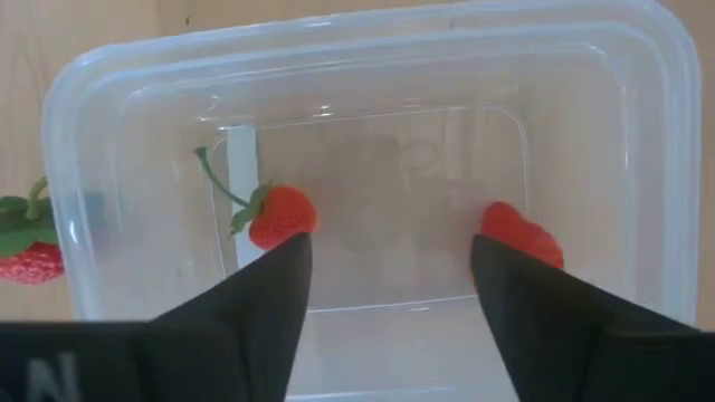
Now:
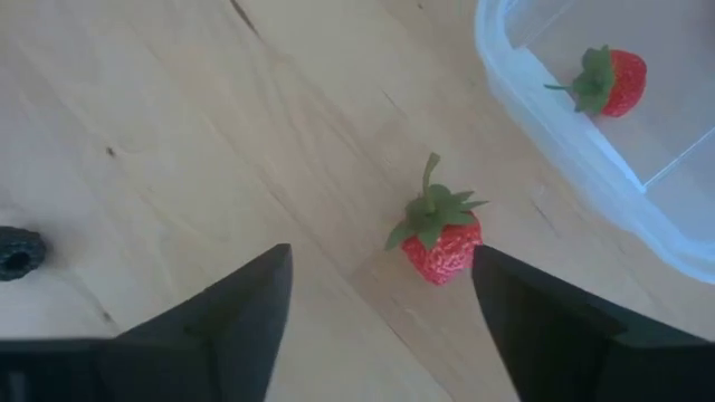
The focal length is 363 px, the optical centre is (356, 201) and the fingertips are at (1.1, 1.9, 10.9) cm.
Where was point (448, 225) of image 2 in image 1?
[38, 242]
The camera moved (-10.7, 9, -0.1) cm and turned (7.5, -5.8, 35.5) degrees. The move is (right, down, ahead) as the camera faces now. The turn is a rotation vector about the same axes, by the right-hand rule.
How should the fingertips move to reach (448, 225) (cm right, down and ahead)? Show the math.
Same point in image 1: (38, 242)
Lens distortion: small
Without the rotation = (38, 242) rotated by (-7.5, 5.8, -35.5) degrees = (174, 449)
Parallax in x = 174 - 448 = -274 px
Pixels from centre = 174 - 356 = -182 px
Depth = (focal length · move right - pixels from centre · move ahead) / parallax = (363 · (-10.7) - (-182) · (-0.1)) / (-274) = (-3884.1 - 18.2) / (-274) = -3902.3 / (-274) = 14.2 cm
Right of the camera = (x - centre x) · depth / focal length = (448 - 356) · 14.2 / 363 = 3.6 cm
Down from the camera = (y - centre y) · depth / focal length = (225 - 201) · 14.2 / 363 = 0.9 cm
From the fingertips = (right, down, depth) - fingertips = (3.6, 0.9, 14.2) - (1.1, 1.9, 10.9) = (2.5, -1.0, 3.3) cm
Is that point where the fingertips would close? no
